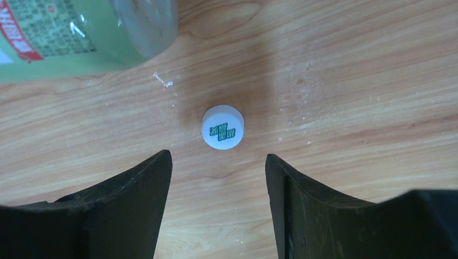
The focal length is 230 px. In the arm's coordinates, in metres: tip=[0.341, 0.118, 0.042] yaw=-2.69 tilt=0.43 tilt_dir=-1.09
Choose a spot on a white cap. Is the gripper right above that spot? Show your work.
White cap: at (223, 123)
Where the gripper would land: (218, 144)
Error right in the picture ~ 0.005 m
Error up in the picture ~ 0.017 m
Picture right, in the arm's axes = (cos(yaw), sin(yaw)) = (cos(-2.69), sin(-2.69)) = (-0.900, -0.436)
Picture up, in the arm's axes = (-sin(yaw), cos(yaw)) = (0.436, -0.900)
Move = error right * picture right + error up * picture up = 0.005 * (-0.900, -0.436) + 0.017 * (0.436, -0.900) = (0.003, -0.017) m
Goal = tip + move = (0.341, 0.118) + (0.003, -0.017) = (0.344, 0.101) m
Length of the move = sqrt(0.003**2 + (-0.017)**2) = 0.017 m
Lined up (within 0.02 m)? 0.017 < 0.02, so yes
